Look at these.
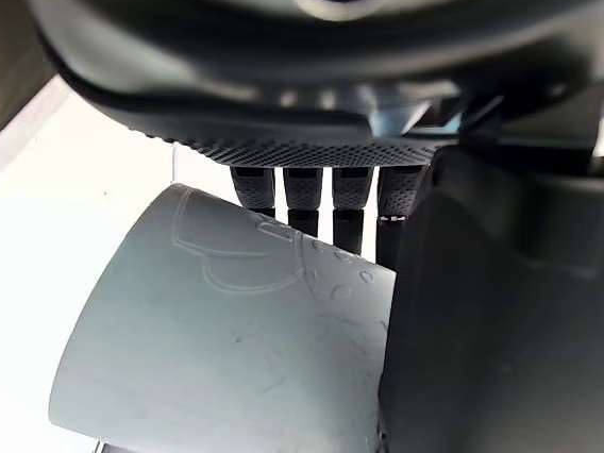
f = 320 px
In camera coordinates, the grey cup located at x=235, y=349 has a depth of 6 centimeters.
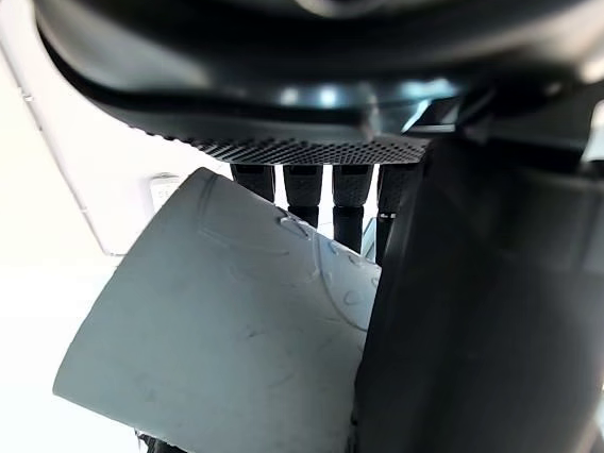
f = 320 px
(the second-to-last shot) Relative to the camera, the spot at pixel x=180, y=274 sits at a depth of 7 centimeters.
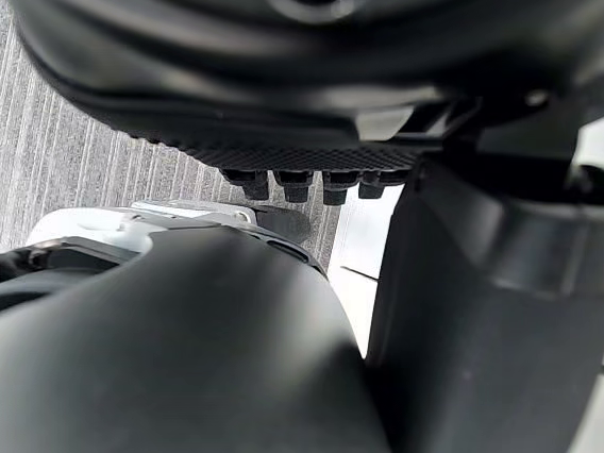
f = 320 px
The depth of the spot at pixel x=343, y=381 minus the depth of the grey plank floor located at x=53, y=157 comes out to -50 centimeters.
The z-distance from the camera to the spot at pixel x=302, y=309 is 7 centimeters.
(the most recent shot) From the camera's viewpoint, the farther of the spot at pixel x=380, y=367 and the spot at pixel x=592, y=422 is the spot at pixel x=592, y=422.
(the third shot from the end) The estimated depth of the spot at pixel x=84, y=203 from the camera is 33 centimeters.
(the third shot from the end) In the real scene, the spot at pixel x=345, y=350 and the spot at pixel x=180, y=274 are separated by 4 centimeters, point to point.
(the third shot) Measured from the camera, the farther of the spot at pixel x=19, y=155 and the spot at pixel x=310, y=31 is the spot at pixel x=19, y=155.
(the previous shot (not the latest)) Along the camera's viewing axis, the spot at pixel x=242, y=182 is 12 centimeters out.
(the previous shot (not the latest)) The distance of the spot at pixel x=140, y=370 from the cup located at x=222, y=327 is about 2 centimeters.
